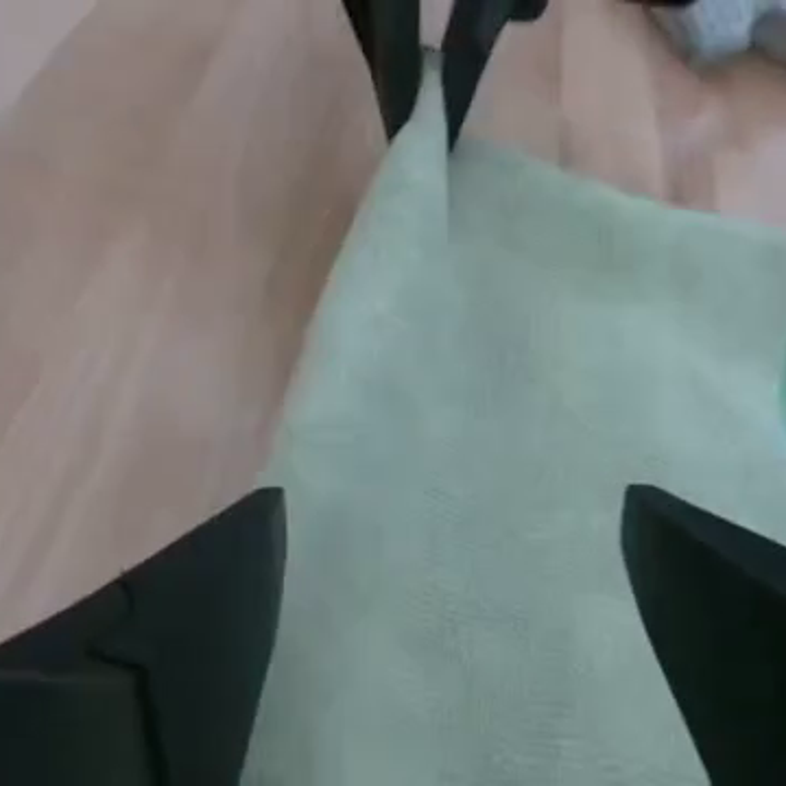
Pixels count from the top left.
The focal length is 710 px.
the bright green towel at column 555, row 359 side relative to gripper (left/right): right
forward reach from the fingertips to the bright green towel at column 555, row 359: 113 millimeters
